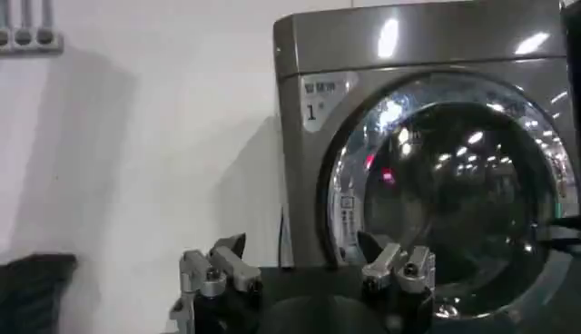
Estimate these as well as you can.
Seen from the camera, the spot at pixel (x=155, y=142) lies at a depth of 1410 millimetres.
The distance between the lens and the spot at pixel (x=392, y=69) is 639 millimetres.
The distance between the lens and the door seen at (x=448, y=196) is 671 millimetres.
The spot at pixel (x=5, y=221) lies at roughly 1358 millimetres from the camera.
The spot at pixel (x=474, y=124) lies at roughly 661 millimetres from the camera.
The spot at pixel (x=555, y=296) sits 607 millimetres from the camera.
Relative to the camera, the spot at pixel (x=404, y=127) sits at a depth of 643 millimetres.
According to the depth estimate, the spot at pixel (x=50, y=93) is 1416 millimetres from the camera.
